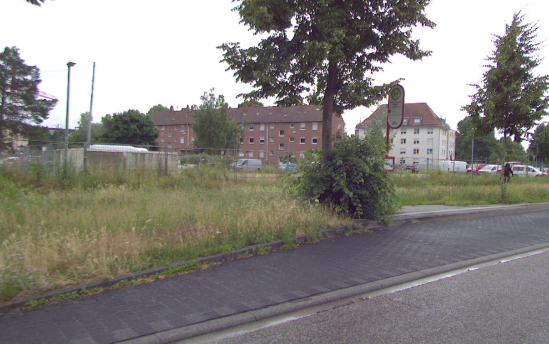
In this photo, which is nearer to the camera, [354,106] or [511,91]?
[354,106]

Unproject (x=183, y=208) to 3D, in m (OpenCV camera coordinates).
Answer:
(-1.87, 0.72, 9.41)

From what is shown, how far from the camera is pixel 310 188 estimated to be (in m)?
11.3

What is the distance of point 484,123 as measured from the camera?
18672mm

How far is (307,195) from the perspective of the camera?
10615 mm

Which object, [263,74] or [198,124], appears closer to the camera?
[263,74]

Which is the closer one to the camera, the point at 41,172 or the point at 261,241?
the point at 261,241

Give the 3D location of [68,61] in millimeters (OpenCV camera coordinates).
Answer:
(-7285, -3784, 16299)

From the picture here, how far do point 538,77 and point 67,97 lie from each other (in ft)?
60.1

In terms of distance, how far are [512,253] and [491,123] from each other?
13.1 m

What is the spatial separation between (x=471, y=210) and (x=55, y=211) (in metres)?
10.9

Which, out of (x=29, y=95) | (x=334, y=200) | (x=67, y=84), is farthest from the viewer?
(x=29, y=95)

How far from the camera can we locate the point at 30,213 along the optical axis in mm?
9185

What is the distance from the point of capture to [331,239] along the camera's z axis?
8.51m

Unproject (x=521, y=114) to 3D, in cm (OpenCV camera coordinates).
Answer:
(942, -209, 1686)

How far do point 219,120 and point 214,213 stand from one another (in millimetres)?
68668

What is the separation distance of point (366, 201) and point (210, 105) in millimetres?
68926

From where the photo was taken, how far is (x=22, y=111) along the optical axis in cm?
6838

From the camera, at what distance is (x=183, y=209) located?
9.40m

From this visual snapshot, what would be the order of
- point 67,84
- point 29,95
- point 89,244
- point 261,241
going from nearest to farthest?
1. point 89,244
2. point 261,241
3. point 67,84
4. point 29,95

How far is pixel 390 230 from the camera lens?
975 centimetres

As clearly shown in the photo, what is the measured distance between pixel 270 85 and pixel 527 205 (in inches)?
434

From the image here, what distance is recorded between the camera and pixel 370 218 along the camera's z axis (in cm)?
1042
